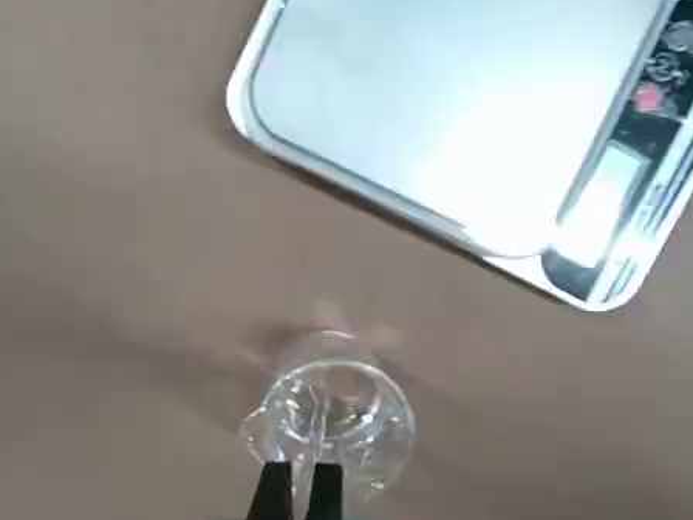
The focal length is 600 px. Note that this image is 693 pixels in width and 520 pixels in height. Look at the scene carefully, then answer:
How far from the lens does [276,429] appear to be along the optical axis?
243mm

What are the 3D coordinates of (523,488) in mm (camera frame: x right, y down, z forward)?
(91, 117, 300)

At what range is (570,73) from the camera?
251 mm

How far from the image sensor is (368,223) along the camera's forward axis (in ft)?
0.94

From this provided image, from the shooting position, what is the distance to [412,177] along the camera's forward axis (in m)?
0.25

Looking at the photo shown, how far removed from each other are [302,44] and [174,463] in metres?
0.20

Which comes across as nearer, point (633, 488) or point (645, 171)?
point (645, 171)

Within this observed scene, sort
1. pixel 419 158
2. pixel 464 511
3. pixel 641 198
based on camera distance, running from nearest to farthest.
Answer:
pixel 419 158
pixel 641 198
pixel 464 511

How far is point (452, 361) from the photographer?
293 mm

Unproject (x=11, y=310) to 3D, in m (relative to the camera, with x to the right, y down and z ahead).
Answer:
(-0.158, 0.024, 0.278)

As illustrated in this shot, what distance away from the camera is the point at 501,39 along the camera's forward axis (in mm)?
249

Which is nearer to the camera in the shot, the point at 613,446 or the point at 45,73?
the point at 45,73

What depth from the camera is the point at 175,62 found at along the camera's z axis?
0.903 ft

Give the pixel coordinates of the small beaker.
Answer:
(331, 417)

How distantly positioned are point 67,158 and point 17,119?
0.090ft

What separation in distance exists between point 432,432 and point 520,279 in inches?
3.43

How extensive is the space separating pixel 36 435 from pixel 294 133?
191mm

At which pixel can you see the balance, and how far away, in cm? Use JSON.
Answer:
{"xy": [458, 93], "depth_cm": 25.0}

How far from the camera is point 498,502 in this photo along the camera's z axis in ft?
0.98
